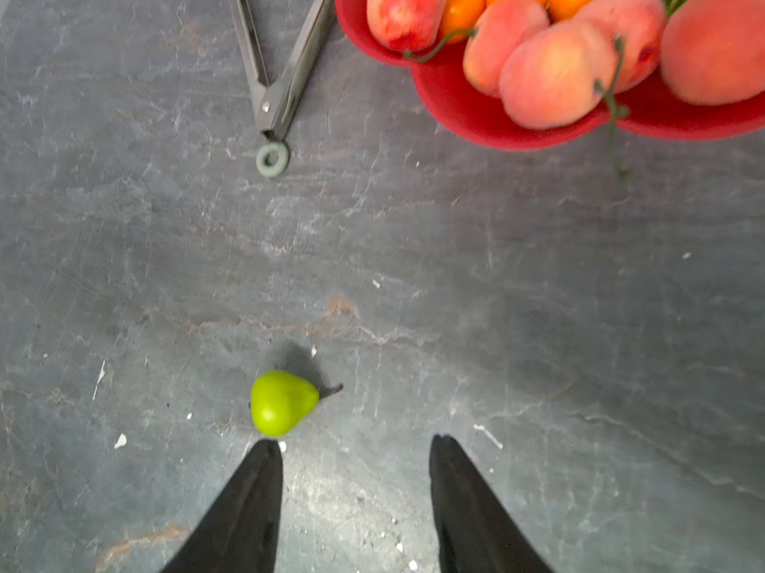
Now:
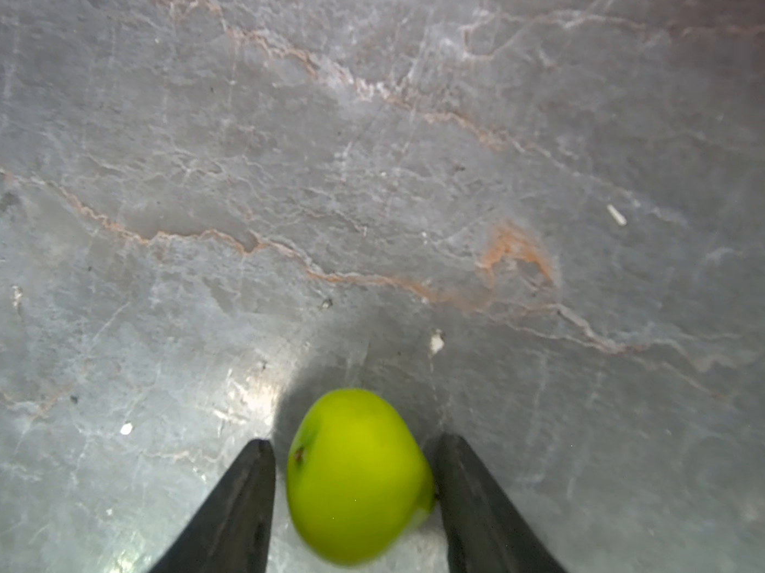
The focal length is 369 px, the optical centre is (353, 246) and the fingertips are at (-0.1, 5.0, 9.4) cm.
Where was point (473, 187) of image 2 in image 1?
[321, 282]
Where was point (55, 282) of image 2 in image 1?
[162, 352]
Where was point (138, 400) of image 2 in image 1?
[194, 401]
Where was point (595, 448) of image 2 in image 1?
[383, 390]
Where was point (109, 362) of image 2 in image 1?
[182, 384]
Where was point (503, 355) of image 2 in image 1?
[340, 352]
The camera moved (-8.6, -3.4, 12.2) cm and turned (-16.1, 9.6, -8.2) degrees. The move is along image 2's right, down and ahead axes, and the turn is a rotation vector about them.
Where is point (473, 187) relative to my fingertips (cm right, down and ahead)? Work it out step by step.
Same point in image 1: (321, 282)
Lens distortion: small
With the camera's turn undone = (321, 282) rotated by (16.1, -9.6, 8.2) degrees = (259, 167)
Disparity in x = 259 - 473 = -214 px
Pixels from centre = 259 - 353 = -94 px
Depth = (focal length · move right - pixels from centre · move ahead) / disparity = (369 · (-8.6) - (-94) · 12.2) / (-214) = (-3173.4 - (-1146.8)) / (-214) = -2026.6 / (-214) = 9.5 cm
Right of the camera = (x - centre x) · depth / focal length = (473 - 353) · 9.5 / 369 = 3.1 cm
Down from the camera = (y - centre y) · depth / focal length = (187 - 246) · 9.5 / 369 = -1.5 cm
Offset = (right, down, depth) - fingertips = (3.1, -1.5, 9.5) - (-0.1, 5.0, 9.4) = (3.2, -6.5, 0.1) cm
If I closed now, would that point be between the fingertips? no
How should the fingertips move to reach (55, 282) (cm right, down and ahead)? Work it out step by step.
Same point in image 1: (162, 352)
Lens distortion: small, but non-square pixels can throw off triangulation
Depth by eye ≈ 11.0 cm
Right of the camera = (x - centre x) · depth / focal length = (55 - 353) · 11.0 / 369 = -8.9 cm
Down from the camera = (y - centre y) · depth / focal length = (282 - 246) · 11.0 / 369 = 1.1 cm
Offset = (right, down, depth) - fingertips = (-8.9, 1.1, 11.0) - (-0.1, 5.0, 9.4) = (-8.8, -3.9, 1.6) cm
If I closed now, would that point be between the fingertips? no
